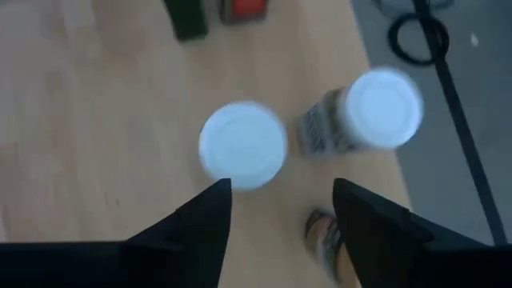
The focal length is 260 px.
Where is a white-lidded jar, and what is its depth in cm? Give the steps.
Pixel: (366, 115)
Edge pixels: (358, 79), (363, 148)
Size in the image = sqrt((363 - 358)**2 + (148 - 79)**2) = 69 px
Physical size ~ 4.0 cm
Depth = focal length * physical size / size in the image = 260 * 4.0 / 69 = 15.1 cm
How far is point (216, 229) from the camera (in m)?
0.080
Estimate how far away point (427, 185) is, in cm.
118.9
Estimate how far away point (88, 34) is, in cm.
38.1
